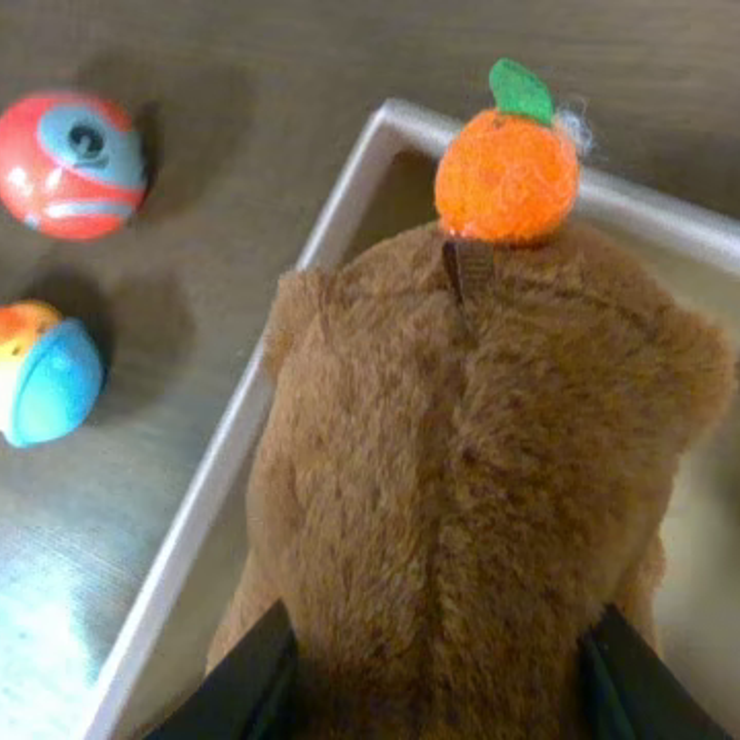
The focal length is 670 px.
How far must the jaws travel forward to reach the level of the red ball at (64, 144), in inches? about 7.9 in
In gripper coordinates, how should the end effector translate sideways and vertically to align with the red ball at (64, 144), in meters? left 0.142 m, then up 0.043 m
